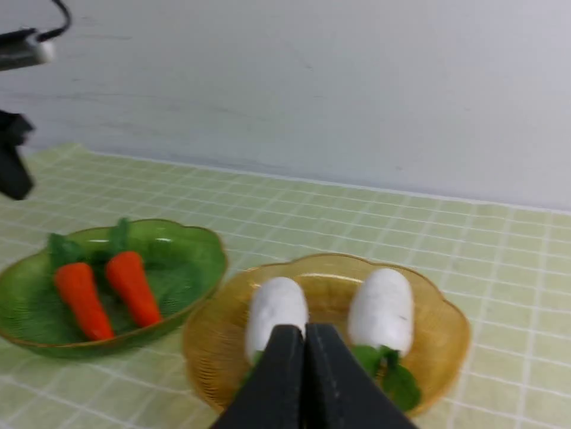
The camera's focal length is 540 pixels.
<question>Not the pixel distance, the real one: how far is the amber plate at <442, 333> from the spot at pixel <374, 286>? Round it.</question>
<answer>Roughly 7 centimetres in a straight line.</answer>
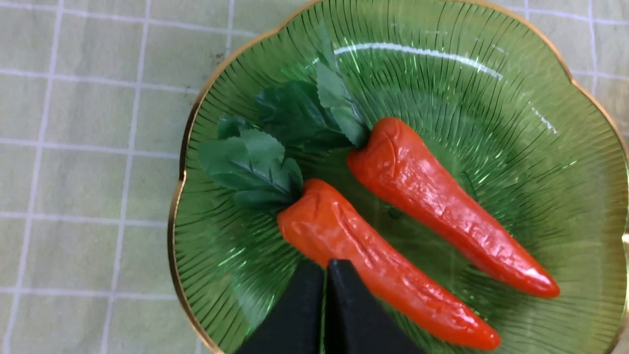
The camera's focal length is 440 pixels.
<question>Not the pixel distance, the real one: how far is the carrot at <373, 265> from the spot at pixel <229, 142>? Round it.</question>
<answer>Roughly 9 centimetres in a straight line.</answer>
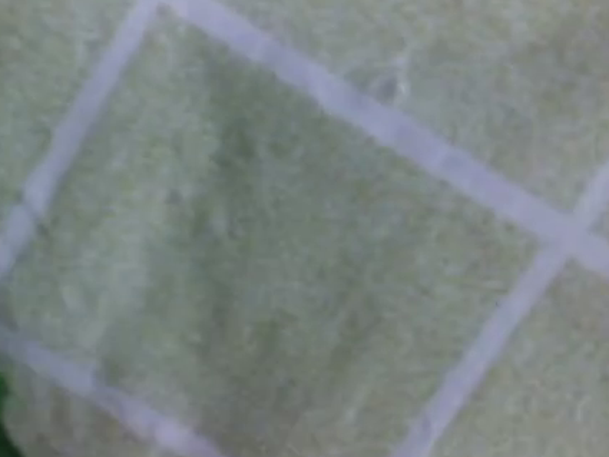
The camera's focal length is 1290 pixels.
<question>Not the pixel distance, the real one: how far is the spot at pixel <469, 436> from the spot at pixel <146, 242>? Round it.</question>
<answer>Roughly 4 centimetres in a straight line.</answer>
